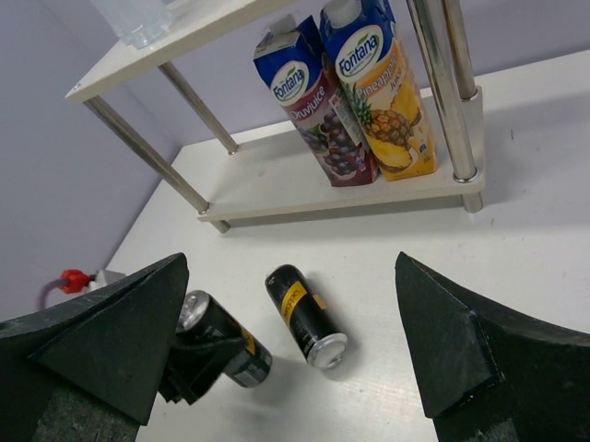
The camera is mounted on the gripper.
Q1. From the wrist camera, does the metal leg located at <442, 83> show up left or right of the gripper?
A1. right

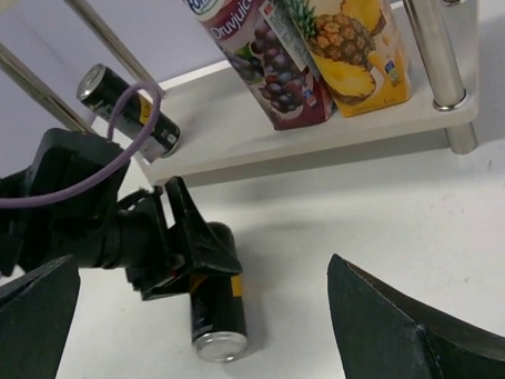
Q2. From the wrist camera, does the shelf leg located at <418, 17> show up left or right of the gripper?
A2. right

